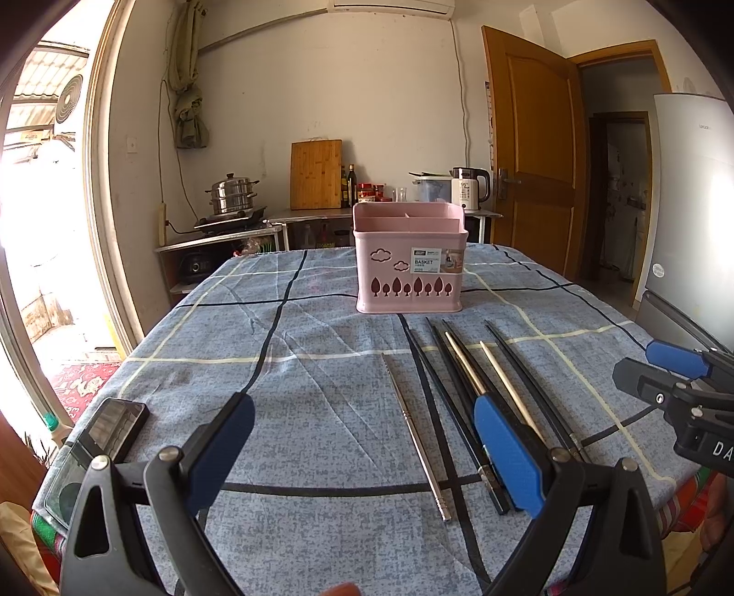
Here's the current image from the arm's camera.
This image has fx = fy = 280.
depth check: the spot at pixel <141, 305> beyond the pink basket at <410, 271>?
A: No
B: Yes
Answer: B
Depth check: is the spot at pixel <543, 343> in front of the spot at pixel <537, 281> from the camera's point of view?
A: No
B: Yes
Answer: B
Is the spot at pixel <459, 160> more remote from the camera than the spot at pixel <295, 506>?
A: No
B: Yes
Answer: B
Roughly how far is the pink basket at <410, 271> from the spot at pixel <423, 414> in the actual scene?
A: 198 mm
B: 130 mm
C: 463 mm
D: 303 mm
Answer: A
The spot at pixel <423, 414> and the spot at pixel <512, 101>: which of them is farther from the lens?
A: the spot at pixel <423, 414>
B: the spot at pixel <512, 101>
Answer: B
